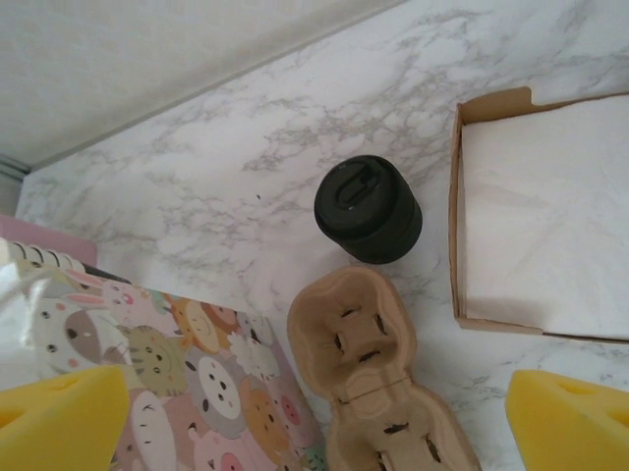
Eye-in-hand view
Left or right: which way must the jaws travel to line up with the squat black cylinder seen at (368,210)? Return JSON. -> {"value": "right"}
How far apart sideways are the gripper tips and the white napkin seen at (546,174), and in what direction? Report lengths in centimetres. Return JSON. Count left as positive. -> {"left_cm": -20.1}
How far forward of the tool tip is the squat black cylinder seen at (368,210), along the tool axis? Report lengths in centimetres. Return JSON. -> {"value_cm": 24.4}
